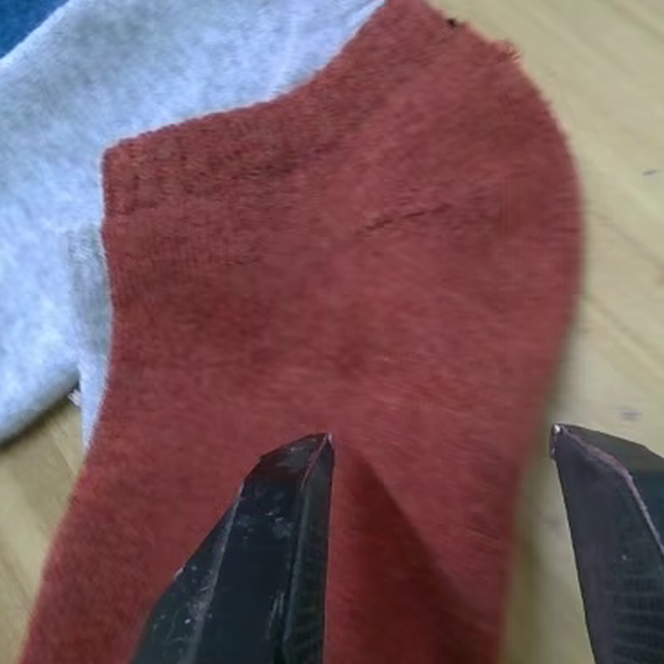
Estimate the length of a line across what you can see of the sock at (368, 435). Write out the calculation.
Physical span: about 7.2 cm
Edges: (110, 384), (522, 466)
Span in pixels = sqrt((522 - 110)^2 + (466 - 384)^2) = 420 px
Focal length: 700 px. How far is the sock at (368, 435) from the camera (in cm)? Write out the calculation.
Depth = focal length * physical span / span in pixels = 700 * 7.2 / 420 = 12.0 cm
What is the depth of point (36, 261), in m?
0.15
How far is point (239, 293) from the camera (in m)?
0.12
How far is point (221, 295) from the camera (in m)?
0.12
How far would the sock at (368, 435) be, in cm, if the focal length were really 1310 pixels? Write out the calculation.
Depth = focal length * physical span / span in pixels = 1310 * 7.2 / 420 = 22.5 cm
